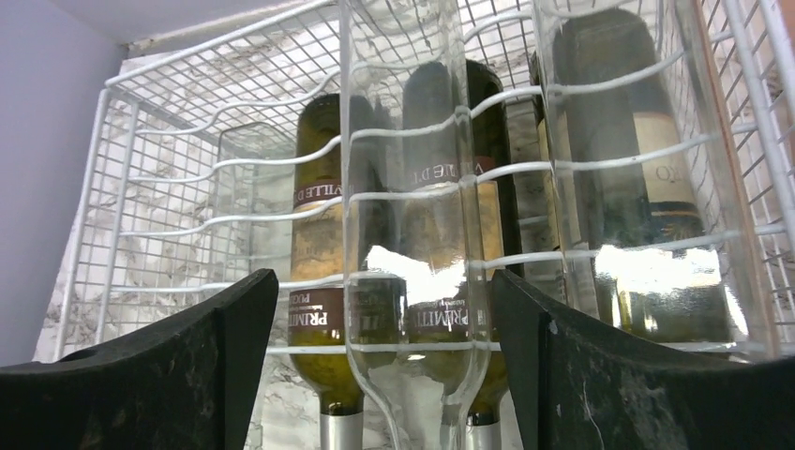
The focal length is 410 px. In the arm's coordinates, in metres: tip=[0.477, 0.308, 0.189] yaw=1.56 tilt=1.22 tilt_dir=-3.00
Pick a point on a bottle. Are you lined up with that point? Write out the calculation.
Bottle: at (484, 84)
Going straight down, the gripper lands at: (484, 319)
Gap right in the picture ≈ 0.028 m
Gap up in the picture ≈ 0.136 m
Picture right, in the arm's axes = (cos(yaw), sin(yaw)) = (cos(1.56), sin(1.56)) = (0.011, 1.000)
Picture up, in the arm's axes = (-sin(yaw), cos(yaw)) = (-1.000, 0.011)
Move = gap right × picture right + gap up × picture up = 0.028 × (0.011, 1.000) + 0.136 × (-1.000, 0.011) = (-0.136, 0.029) m
New position = tip + move = (0.477, 0.308) + (-0.136, 0.029) = (0.341, 0.337) m
Length of the move = √((-0.136)² + 0.029²) = 0.139 m
Lined up (within 0.02 m)? 0.139 ≥ 0.02, so no
